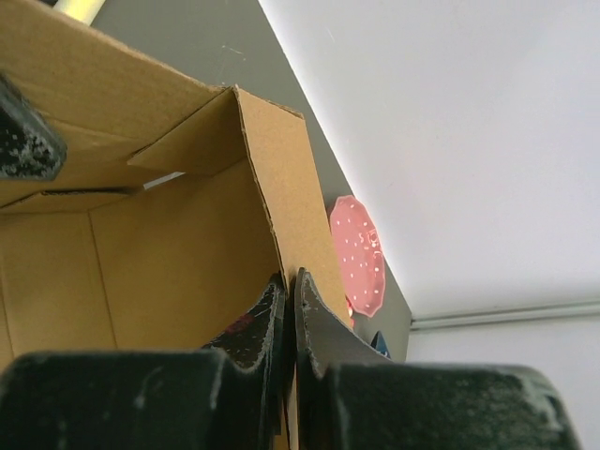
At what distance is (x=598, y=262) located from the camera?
636 mm

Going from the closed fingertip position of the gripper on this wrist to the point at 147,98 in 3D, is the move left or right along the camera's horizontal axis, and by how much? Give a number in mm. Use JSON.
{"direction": "left", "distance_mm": 48}

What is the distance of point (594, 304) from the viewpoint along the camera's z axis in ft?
2.199

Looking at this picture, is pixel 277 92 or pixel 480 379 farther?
pixel 277 92

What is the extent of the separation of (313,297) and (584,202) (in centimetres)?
66.1

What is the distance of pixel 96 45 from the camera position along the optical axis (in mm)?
95

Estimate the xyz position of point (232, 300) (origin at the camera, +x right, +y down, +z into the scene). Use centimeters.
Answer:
(-3.7, 4.0, 20.2)

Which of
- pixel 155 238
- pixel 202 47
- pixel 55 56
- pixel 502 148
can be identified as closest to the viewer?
pixel 55 56

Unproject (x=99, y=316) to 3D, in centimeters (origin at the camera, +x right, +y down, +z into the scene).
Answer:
(-13.6, 6.0, 24.9)

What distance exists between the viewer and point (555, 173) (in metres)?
0.576

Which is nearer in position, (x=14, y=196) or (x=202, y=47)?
(x=14, y=196)

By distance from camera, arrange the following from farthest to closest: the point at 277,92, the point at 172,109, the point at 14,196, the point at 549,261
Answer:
1. the point at 549,261
2. the point at 277,92
3. the point at 14,196
4. the point at 172,109

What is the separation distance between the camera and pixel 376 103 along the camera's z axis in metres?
0.602

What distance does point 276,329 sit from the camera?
9.0cm

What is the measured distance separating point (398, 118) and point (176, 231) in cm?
48.5

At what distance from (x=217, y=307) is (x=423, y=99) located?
19.86 inches

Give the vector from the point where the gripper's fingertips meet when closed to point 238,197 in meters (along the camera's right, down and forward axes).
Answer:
(-0.030, -0.037, 0.053)

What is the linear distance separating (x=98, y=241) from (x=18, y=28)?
0.641 feet

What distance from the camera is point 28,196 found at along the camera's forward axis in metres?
0.201

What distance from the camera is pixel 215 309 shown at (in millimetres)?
208

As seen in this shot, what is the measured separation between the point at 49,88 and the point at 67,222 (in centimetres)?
16.9

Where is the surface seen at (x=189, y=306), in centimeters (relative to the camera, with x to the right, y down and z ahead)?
(-6.6, 4.6, 21.9)

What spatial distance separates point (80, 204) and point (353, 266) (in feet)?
1.402

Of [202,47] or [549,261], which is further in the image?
[549,261]

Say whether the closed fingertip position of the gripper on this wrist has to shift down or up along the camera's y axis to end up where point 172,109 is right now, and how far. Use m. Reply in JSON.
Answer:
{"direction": "up", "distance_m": 0.063}

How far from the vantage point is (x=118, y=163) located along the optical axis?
0.173m

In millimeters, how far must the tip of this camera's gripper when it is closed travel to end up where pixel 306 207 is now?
31
